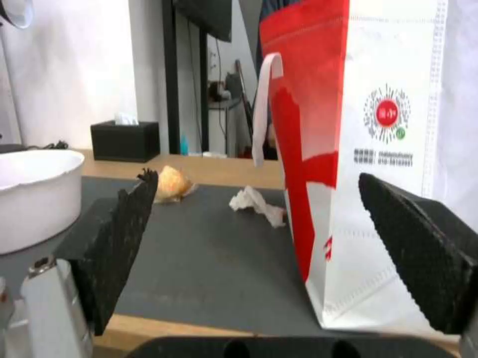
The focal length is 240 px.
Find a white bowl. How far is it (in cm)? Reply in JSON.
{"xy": [35, 192], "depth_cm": 39.5}
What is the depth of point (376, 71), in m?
0.248
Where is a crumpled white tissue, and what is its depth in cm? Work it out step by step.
Position in the image: (256, 204)
Endpoints: (235, 195), (283, 216)
Span in the image = √((283 - 235)² + (216 - 195)²) = 52 px
Physical span ≈ 12.1 cm
Depth = focal length · physical span / span in the image = 240 · 12.1 / 52 = 55.8 cm
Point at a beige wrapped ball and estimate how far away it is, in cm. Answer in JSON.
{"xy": [172, 184], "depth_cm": 56.6}
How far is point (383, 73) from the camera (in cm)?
24.7
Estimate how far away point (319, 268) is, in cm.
29.1
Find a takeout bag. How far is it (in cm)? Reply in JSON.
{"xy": [358, 164], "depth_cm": 25.8}
